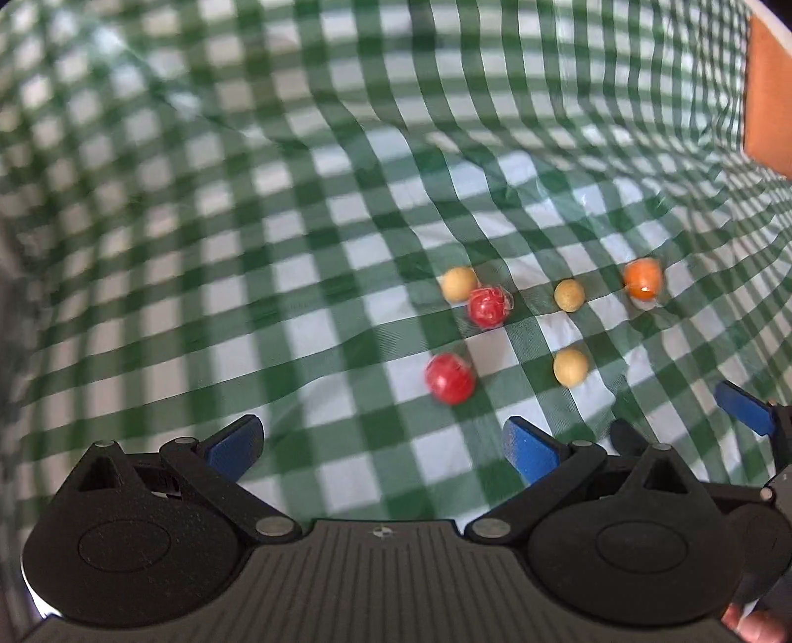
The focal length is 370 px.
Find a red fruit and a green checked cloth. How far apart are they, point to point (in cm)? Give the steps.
Red fruit: at (449, 376), depth ≈ 22.6 cm
Green checked cloth: at (240, 195), depth ≈ 32.1 cm
Gap in the image plane ≈ 24.1 cm
Depth gap = 32.1 - 22.6 = 9.5 cm
Distance = sqrt(gap in the image plane^2 + depth gap^2) = sqrt(24.1^2 + 9.5^2) = 25.9 cm
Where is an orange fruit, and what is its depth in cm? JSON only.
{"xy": [642, 273], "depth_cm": 26.8}
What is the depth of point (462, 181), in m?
0.331
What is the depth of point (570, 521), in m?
0.057
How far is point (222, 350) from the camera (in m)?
0.256
